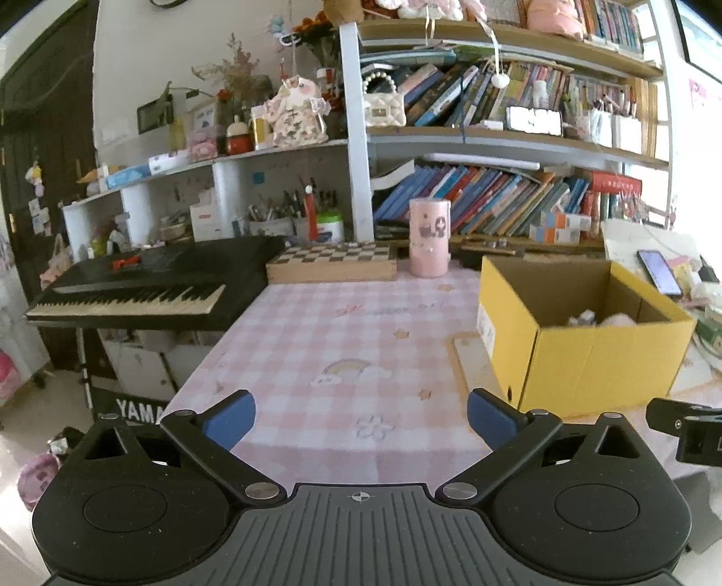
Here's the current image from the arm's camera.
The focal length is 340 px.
Question: Would the pink cylinder make it through a 0.2 m-wide passage? Return a boolean.
Answer: true

Question: So how long's the wooden chessboard box?
Answer: 0.285 m

Question: camera to the wooden chessboard box distance pls
Answer: 0.702 m

Question: I need the actual distance from the wooden chessboard box located at (354,261) to the pink cylinder located at (429,224), not the on-screen one.
Answer: 0.173 m

Question: How far does the pink cylinder lie from the point of view of this shot?
Answer: 0.664 m

